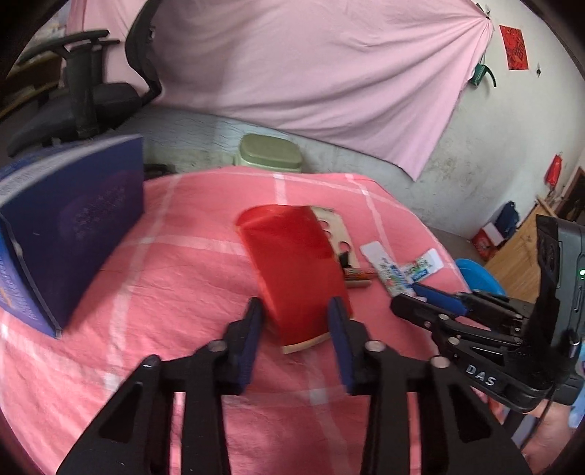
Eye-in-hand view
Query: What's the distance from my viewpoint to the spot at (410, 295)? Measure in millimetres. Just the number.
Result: 165
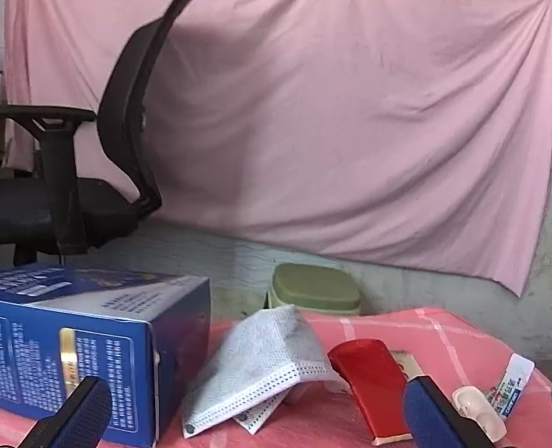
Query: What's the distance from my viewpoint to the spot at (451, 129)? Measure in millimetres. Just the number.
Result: 950
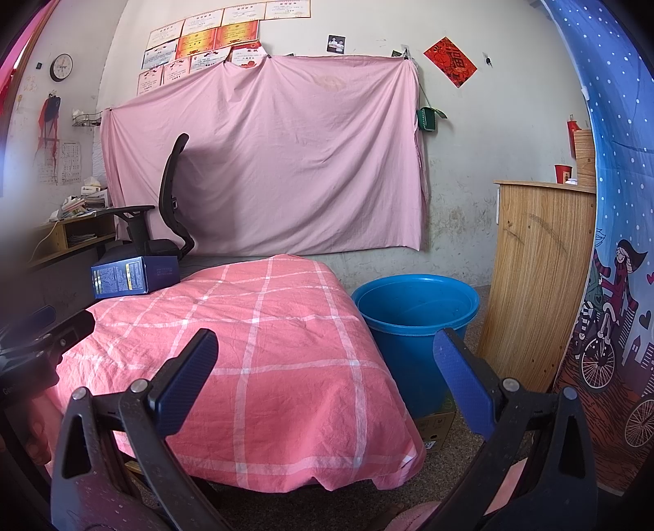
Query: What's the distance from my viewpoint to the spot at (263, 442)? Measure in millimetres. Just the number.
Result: 152
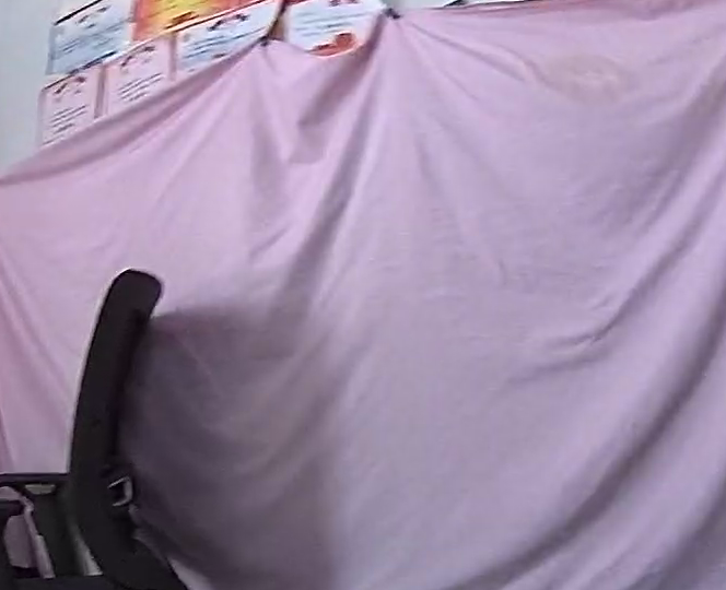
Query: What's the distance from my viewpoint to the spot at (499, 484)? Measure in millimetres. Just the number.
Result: 987
